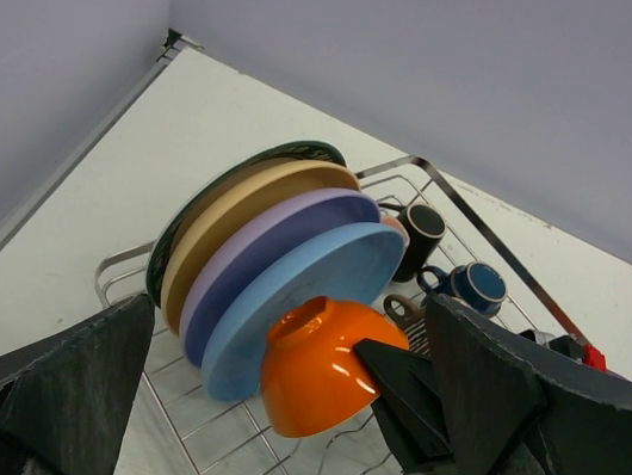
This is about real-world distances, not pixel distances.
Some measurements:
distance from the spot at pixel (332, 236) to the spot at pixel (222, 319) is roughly 9 cm
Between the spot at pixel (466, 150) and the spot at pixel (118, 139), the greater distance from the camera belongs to the spot at pixel (466, 150).
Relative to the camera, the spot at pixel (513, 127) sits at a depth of 71 cm.
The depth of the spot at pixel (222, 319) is 30 cm.
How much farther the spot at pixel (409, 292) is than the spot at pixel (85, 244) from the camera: 12 cm.
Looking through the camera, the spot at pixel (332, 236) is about 31 cm away.
